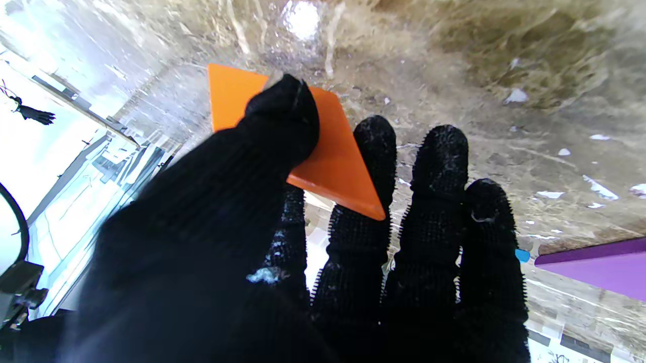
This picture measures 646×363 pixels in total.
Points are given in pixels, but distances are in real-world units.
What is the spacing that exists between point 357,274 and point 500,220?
0.058 metres

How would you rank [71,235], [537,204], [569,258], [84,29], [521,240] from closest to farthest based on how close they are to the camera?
1. [537,204]
2. [569,258]
3. [521,240]
4. [84,29]
5. [71,235]

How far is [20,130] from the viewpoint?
2.483m

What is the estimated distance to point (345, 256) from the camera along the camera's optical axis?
109mm

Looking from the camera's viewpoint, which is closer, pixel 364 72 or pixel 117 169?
pixel 364 72

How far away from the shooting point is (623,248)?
128 millimetres

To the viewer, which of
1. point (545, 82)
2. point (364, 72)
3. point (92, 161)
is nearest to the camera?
point (545, 82)

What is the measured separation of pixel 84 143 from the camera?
2904mm

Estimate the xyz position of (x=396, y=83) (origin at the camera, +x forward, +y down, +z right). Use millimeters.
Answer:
(116, -43, 29)

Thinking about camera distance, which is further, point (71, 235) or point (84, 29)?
point (71, 235)

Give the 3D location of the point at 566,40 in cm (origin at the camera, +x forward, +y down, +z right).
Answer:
(7.2, -3.9, 6.4)

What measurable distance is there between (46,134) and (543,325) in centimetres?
385.8

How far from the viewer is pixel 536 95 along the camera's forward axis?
3.53 inches

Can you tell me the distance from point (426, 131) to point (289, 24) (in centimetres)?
7.9

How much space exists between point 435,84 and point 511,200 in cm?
8.6

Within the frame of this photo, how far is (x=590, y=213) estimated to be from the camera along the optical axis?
0.127 m

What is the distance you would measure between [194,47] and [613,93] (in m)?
0.202

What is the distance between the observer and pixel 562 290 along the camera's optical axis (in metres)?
0.228

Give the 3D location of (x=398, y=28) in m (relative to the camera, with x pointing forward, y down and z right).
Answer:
(0.094, -0.054, 0.025)

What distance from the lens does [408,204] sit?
22.5 cm

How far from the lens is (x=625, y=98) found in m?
0.077

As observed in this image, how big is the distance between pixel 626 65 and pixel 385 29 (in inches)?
2.67

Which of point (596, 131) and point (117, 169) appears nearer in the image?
point (596, 131)
